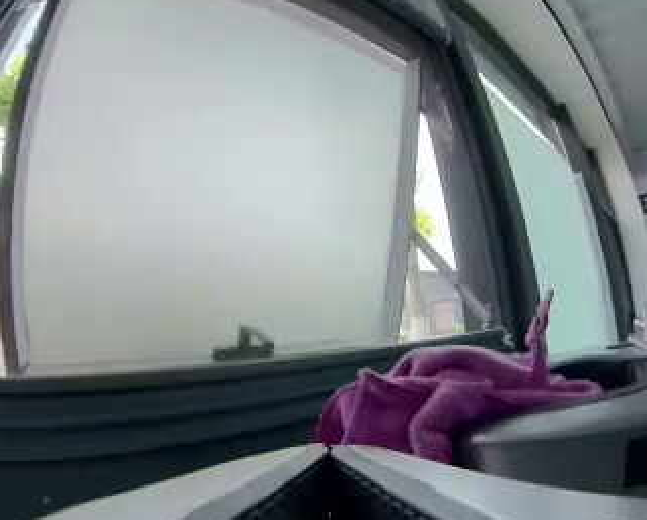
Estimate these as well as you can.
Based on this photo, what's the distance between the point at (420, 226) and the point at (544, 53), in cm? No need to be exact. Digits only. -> 157
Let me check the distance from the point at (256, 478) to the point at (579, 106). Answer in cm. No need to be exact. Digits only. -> 255
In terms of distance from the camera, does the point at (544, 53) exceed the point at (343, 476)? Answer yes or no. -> Yes.
